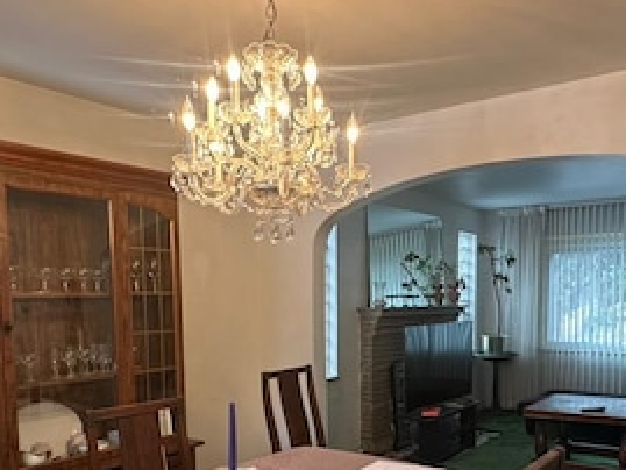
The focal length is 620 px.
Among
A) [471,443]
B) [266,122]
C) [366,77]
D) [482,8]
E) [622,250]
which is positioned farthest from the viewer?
[622,250]

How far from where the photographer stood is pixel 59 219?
3015 mm

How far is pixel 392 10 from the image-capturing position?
241cm

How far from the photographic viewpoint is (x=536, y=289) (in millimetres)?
6816

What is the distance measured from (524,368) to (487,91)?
4506 millimetres

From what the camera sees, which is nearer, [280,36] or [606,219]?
[280,36]

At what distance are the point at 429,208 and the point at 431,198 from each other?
0.09 meters

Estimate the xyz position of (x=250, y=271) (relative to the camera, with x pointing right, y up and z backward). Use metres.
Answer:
(-0.39, -0.27, -4.16)

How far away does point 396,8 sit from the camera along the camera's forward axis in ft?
7.82

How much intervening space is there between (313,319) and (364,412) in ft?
3.91

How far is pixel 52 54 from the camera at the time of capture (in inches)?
114

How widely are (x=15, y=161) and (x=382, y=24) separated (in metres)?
1.59

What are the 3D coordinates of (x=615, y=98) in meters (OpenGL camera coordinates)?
(1.44, 0.62, -2.92)

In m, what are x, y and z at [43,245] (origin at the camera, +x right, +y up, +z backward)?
(-1.20, -0.08, -2.97)

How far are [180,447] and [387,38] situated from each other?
194 centimetres

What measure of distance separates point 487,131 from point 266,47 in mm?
1732

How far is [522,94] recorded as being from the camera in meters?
3.25

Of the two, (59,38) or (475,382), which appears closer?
(59,38)

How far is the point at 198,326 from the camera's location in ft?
12.6

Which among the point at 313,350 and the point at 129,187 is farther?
the point at 313,350

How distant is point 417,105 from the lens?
11.5ft

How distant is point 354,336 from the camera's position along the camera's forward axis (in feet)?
16.0

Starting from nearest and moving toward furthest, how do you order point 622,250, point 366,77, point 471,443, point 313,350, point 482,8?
point 482,8, point 366,77, point 313,350, point 471,443, point 622,250
